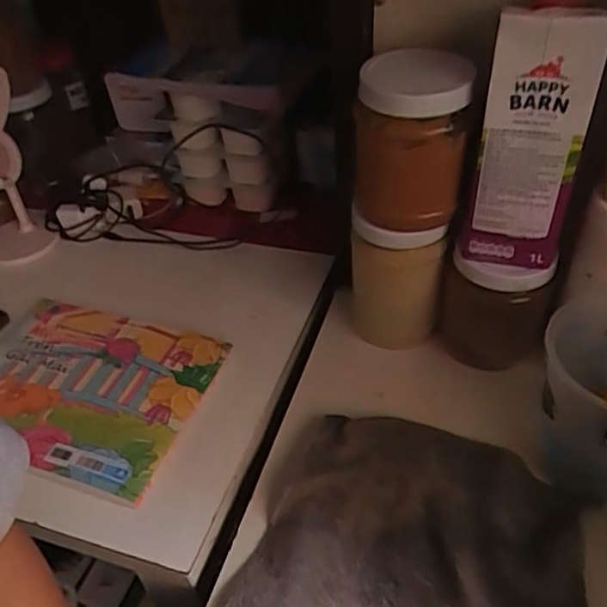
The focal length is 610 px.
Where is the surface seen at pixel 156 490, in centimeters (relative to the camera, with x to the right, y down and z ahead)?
(-12.3, 15.6, 51.2)

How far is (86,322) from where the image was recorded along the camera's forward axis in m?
0.66

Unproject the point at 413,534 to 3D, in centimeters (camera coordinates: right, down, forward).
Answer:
(8.5, 17.9, 47.6)

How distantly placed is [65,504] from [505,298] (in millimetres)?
409

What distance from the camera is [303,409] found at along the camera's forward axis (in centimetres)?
56.8

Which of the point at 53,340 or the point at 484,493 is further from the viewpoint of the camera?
the point at 53,340

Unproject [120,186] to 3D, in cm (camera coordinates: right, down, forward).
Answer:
(-25.3, -16.2, 84.7)

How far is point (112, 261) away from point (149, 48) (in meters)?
0.30

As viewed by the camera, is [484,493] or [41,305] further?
[41,305]

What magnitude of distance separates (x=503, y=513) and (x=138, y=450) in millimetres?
304

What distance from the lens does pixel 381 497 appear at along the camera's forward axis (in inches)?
19.64

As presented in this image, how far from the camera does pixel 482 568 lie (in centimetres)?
44.7

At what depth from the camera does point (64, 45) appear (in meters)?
0.91

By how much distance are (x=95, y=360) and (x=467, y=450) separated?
367 mm

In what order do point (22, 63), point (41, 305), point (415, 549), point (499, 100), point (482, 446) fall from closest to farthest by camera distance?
point (499, 100), point (415, 549), point (482, 446), point (41, 305), point (22, 63)

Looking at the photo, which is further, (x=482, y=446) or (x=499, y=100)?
(x=482, y=446)

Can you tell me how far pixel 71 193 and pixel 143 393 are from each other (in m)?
0.39

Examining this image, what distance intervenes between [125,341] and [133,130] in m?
0.40

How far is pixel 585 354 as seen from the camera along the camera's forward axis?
475mm

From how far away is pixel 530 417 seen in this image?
525 millimetres

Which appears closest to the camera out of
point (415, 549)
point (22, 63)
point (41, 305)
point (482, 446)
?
point (415, 549)

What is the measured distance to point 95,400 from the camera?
57.5 cm

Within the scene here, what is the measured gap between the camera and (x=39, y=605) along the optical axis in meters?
0.34
